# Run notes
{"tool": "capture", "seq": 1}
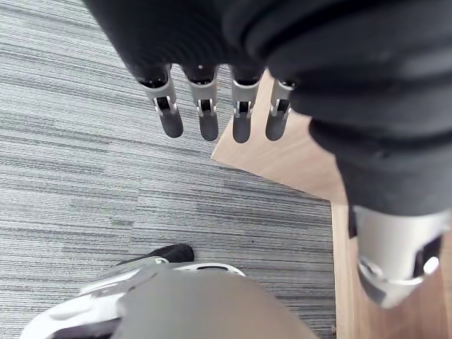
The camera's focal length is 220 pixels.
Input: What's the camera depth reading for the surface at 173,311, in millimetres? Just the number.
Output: 104
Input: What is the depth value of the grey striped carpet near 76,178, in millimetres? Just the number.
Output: 576
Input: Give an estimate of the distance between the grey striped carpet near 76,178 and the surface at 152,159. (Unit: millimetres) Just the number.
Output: 187
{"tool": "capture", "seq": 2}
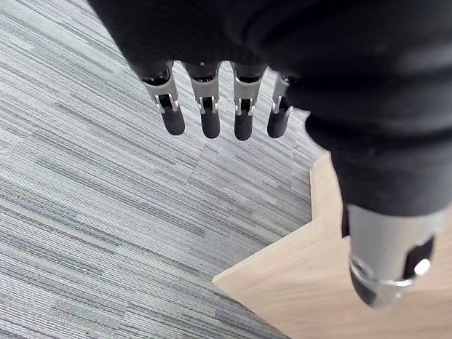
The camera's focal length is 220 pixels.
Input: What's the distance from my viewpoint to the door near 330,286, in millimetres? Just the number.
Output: 353
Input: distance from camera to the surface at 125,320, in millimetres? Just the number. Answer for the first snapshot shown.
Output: 111
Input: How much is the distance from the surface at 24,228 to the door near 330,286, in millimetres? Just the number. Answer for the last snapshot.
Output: 684
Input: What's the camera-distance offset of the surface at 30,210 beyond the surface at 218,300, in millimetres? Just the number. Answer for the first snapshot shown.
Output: 424
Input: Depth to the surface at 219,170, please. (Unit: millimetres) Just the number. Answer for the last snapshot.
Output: 977
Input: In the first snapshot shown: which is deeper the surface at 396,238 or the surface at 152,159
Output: surface at 152,159
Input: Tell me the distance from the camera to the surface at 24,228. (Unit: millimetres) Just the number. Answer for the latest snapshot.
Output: 544
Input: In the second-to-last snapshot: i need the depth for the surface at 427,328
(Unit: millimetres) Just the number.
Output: 615
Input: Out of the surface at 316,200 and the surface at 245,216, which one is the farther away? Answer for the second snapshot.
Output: surface at 316,200
